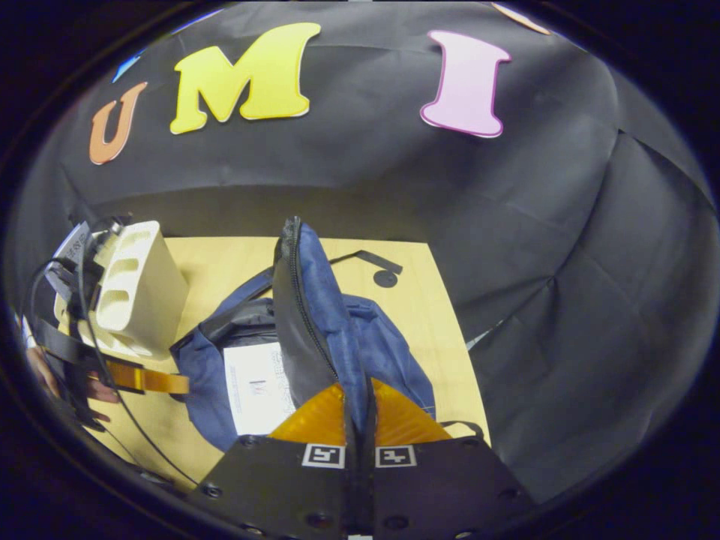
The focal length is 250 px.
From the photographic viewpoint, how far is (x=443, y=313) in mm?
512

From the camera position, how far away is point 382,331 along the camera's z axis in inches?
15.76

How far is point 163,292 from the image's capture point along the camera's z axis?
14.48 inches

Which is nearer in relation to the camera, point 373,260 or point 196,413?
point 196,413

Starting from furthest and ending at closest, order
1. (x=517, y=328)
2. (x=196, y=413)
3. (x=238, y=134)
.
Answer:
(x=517, y=328), (x=238, y=134), (x=196, y=413)

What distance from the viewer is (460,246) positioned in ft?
2.100

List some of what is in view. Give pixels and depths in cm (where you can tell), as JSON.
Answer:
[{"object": "cream bookshelf", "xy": [137, 292]}, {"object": "white book", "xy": [257, 386], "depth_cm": 32.7}]

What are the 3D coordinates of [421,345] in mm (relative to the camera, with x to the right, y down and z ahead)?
(119, 162, 445)

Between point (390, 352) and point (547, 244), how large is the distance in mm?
578

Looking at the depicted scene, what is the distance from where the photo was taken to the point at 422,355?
42.8 centimetres

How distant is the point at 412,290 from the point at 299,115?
1.620ft

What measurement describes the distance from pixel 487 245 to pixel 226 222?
70.5 centimetres

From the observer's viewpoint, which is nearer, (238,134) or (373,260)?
(238,134)

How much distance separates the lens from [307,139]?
1.408ft

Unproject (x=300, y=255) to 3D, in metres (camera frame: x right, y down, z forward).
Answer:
(-0.034, -0.010, 0.141)

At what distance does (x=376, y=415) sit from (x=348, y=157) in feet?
1.630

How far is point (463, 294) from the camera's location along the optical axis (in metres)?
0.751

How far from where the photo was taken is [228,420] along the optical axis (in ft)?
0.900
